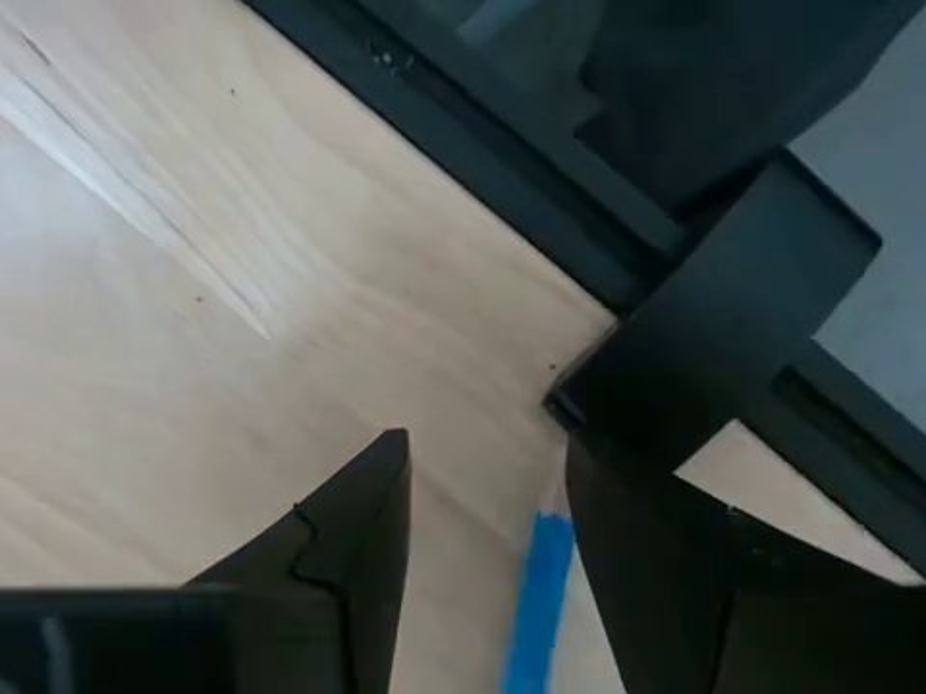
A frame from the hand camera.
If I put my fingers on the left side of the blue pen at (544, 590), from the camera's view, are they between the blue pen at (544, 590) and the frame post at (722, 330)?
No.

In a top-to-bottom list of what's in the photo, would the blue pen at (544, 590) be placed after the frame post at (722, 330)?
Yes.

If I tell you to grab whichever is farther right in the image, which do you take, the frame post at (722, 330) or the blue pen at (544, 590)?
The frame post.

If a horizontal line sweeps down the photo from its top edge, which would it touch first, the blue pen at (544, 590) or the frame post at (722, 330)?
The frame post.

